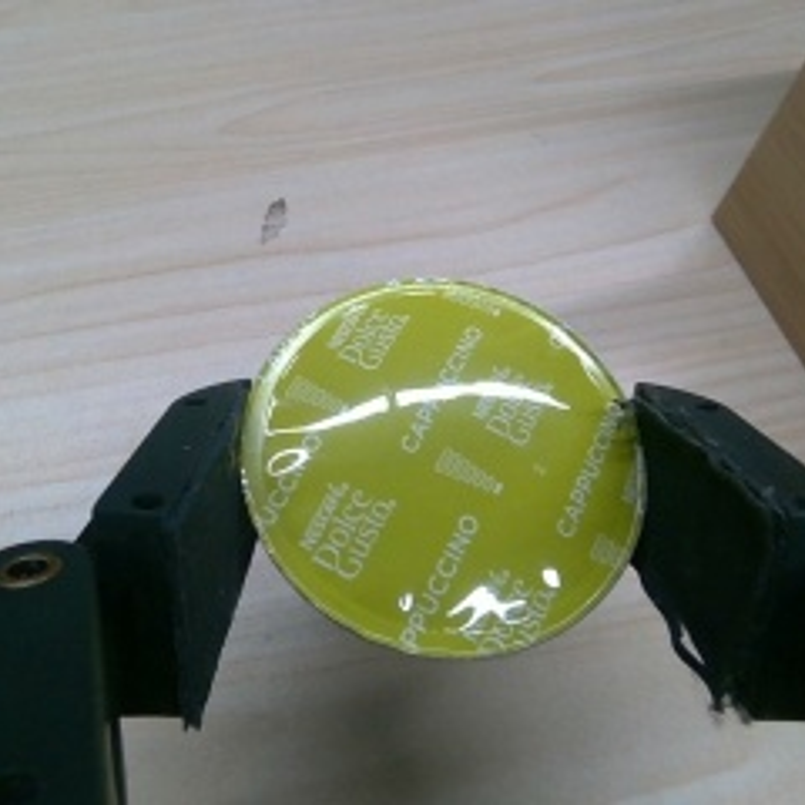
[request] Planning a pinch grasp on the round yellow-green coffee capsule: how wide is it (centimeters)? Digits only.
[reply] 4.7
